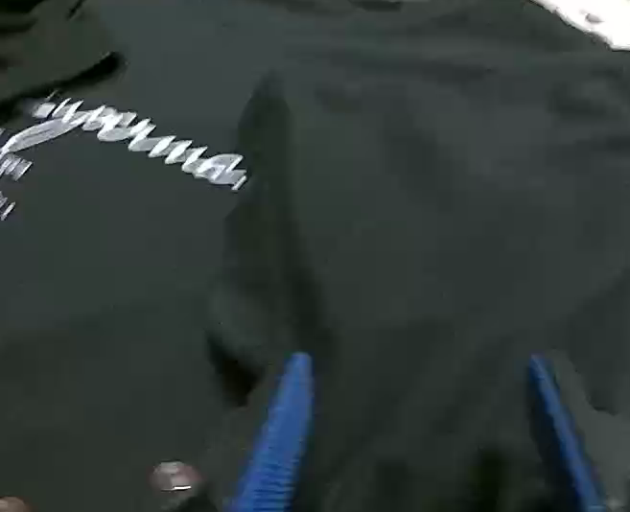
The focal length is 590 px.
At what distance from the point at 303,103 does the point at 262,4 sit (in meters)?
0.13

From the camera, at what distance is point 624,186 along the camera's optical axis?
0.719 feet

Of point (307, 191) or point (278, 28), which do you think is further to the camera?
point (278, 28)

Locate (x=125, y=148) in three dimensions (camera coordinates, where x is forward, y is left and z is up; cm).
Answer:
(26.6, 8.9, 4.8)

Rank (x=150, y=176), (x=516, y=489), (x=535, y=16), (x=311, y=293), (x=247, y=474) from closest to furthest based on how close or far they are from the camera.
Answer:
(x=247, y=474) → (x=516, y=489) → (x=311, y=293) → (x=150, y=176) → (x=535, y=16)

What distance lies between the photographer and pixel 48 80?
0.30m

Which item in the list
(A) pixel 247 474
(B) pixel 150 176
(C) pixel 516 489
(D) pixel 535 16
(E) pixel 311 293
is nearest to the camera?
(A) pixel 247 474

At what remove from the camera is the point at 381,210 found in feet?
0.69

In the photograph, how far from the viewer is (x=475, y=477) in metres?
0.15

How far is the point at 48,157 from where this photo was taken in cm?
26.6

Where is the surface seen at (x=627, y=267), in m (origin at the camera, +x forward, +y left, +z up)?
(0.192, -0.109, -0.005)

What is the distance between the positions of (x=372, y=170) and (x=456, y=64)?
9.5 cm

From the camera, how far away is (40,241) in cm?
23.6

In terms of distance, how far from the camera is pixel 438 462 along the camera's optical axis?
149mm

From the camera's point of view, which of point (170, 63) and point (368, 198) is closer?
point (368, 198)

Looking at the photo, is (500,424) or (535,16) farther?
(535,16)

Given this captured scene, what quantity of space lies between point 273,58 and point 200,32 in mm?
57

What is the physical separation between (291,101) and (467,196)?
89mm

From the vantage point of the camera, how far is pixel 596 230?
0.667ft

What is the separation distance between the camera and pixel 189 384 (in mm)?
189

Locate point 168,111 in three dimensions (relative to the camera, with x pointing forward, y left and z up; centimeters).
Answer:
(28.1, 7.3, 6.8)

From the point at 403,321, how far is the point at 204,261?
83 mm

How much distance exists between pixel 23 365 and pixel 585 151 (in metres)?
0.24
